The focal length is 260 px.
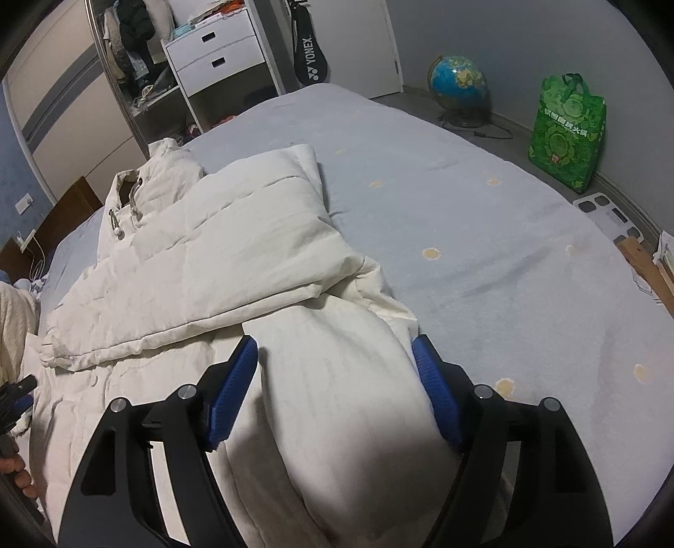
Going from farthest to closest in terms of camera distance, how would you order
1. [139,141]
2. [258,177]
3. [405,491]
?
1. [139,141]
2. [258,177]
3. [405,491]

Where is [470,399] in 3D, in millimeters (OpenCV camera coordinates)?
(44, 41, 69)

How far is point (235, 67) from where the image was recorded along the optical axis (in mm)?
1017

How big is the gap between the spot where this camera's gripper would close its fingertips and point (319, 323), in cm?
1.5

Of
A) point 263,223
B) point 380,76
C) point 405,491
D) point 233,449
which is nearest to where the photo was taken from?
point 405,491

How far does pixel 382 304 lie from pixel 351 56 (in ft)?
7.082

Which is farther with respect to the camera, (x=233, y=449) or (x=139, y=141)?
(x=139, y=141)

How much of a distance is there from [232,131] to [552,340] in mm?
798

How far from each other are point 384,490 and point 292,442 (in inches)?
1.63

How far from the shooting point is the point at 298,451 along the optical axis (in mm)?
84

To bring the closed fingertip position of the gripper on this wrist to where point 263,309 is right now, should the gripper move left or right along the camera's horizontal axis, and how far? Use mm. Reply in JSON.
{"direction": "left", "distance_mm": 44}

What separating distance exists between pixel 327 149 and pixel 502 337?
0.335 meters

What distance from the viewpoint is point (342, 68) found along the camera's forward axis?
5.019ft

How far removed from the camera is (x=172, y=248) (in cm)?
20.4

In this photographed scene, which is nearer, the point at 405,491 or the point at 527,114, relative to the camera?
the point at 405,491

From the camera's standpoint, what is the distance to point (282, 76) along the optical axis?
1.422 metres

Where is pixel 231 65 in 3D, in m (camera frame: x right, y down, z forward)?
(-0.585, -1.158, 1.002)

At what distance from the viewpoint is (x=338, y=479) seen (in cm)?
7.1

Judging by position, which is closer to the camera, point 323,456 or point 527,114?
point 323,456

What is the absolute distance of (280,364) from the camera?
117 mm

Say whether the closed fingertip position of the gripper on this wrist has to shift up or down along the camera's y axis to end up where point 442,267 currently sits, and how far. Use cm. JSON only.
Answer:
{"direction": "up", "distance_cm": 4.1}

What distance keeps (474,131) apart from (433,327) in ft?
4.383

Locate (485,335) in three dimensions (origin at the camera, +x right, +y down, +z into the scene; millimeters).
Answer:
(88, 36, 131)

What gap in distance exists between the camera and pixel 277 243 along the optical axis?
0.537 ft

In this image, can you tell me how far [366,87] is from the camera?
5.607ft

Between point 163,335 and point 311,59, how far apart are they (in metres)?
1.999

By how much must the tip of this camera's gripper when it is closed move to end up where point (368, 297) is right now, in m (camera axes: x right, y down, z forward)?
(0.019, -0.022, 0.030)
